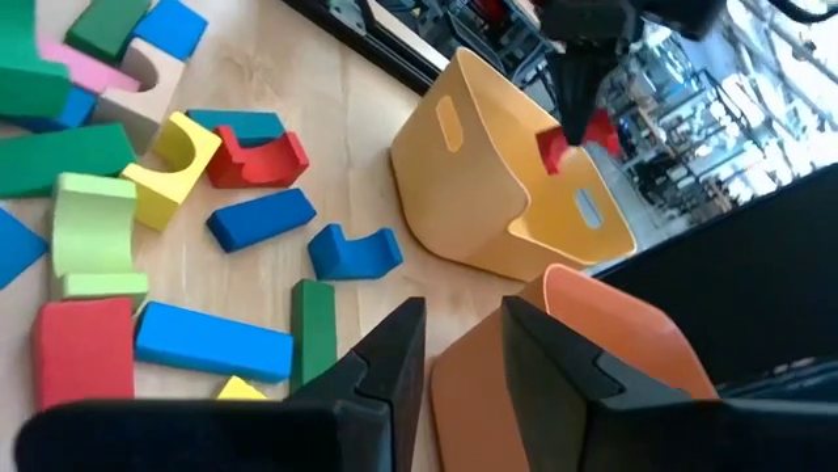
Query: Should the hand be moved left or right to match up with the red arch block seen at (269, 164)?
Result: Left.
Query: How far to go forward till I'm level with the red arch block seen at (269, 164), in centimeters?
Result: Roughly 20.4cm.
